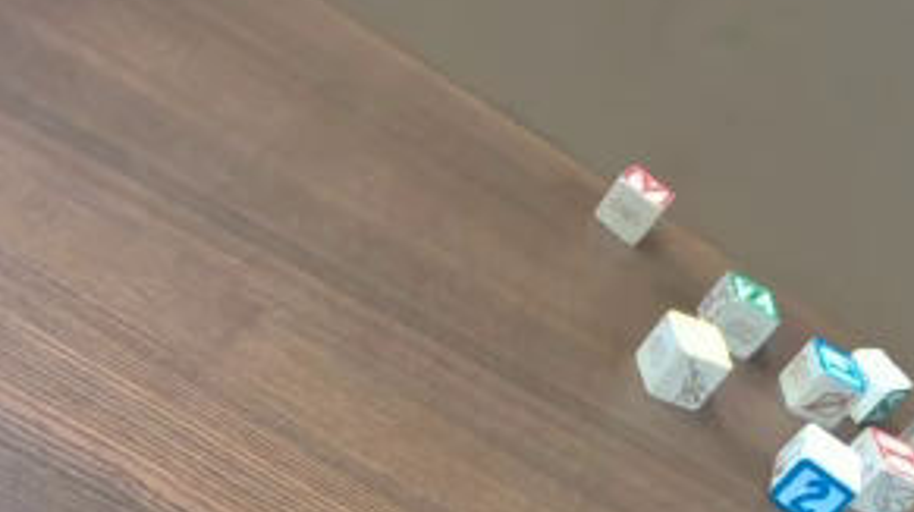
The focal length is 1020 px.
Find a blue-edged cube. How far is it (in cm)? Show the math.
Pixel: (821, 475)
Endpoints: (785, 511), (845, 443)
Apparent size = sqrt((845 - 785)**2 + (511 - 443)**2) = 91 px
Actual size ~ 4.1 cm
Distance = focal length * actual size / apparent size = 1020 * 4.1 / 91 = 46.0 cm
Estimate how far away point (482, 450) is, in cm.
37.6
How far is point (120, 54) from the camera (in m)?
0.444
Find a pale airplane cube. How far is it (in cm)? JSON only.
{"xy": [639, 196], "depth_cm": 57.1}
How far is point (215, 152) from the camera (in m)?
0.427
